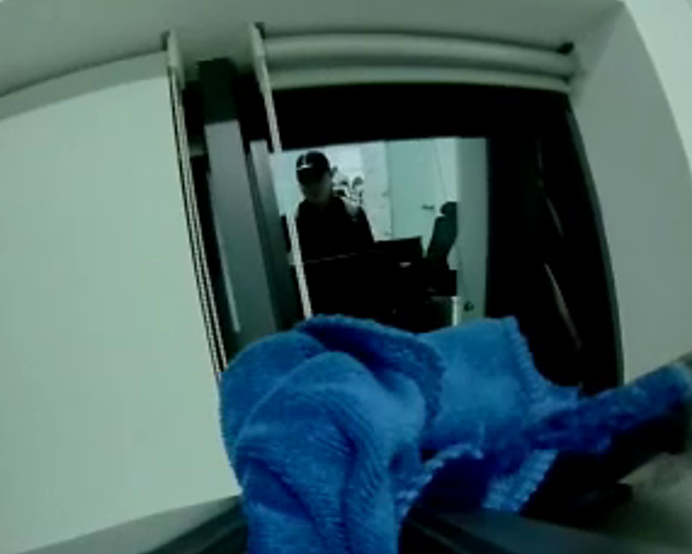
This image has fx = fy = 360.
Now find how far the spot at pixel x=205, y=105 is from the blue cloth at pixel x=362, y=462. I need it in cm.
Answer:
approximately 67 cm
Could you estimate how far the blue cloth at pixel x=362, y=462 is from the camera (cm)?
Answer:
approximately 7 cm
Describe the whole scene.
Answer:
A crumpled blue cloth fills the lower middle of the view, in front of a dark-framed window or mirror set between pale walls. Through the frame, or reflected in it, a person in a dark cap and dark clothes can be seen in a bright room.
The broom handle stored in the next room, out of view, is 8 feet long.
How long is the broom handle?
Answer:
The broom handle is 8 feet long.
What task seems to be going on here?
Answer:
A gripper seems to be holding a cloth near a window or mirror, perhaps to wipe it.
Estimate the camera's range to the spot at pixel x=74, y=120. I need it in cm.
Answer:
approximately 46 cm
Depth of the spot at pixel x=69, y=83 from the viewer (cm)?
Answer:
approximately 47 cm
